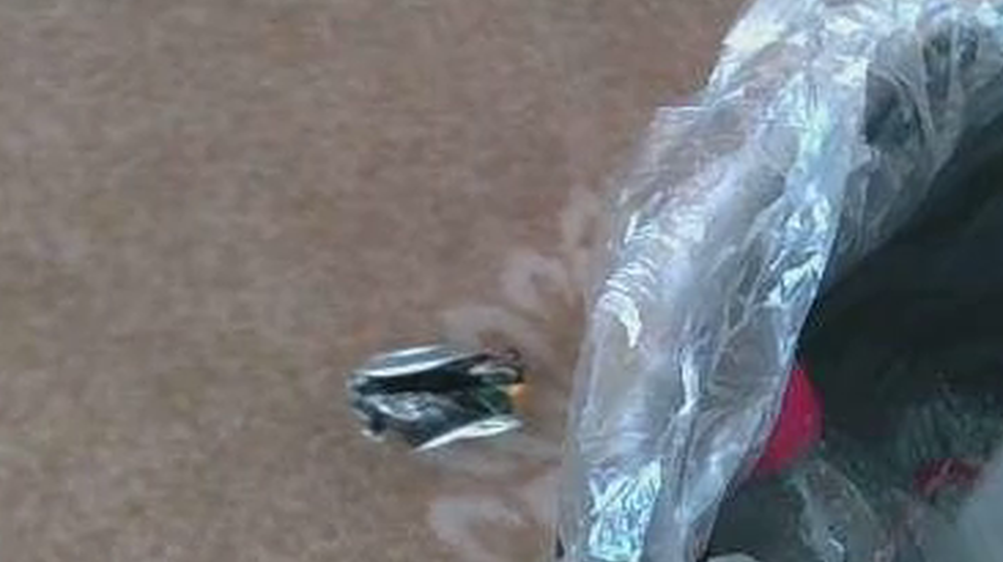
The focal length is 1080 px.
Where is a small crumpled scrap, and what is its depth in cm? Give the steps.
Position in the image: (431, 398)
Opposite edges: (352, 397), (516, 397)
Size in the image = 516 - 352 = 164 px
Actual size ≈ 7.2 cm
Depth = focal length · actual size / size in the image = 1080 · 7.2 / 164 = 47.4 cm
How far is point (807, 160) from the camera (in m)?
0.170
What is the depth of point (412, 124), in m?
0.585
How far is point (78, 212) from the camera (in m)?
0.519
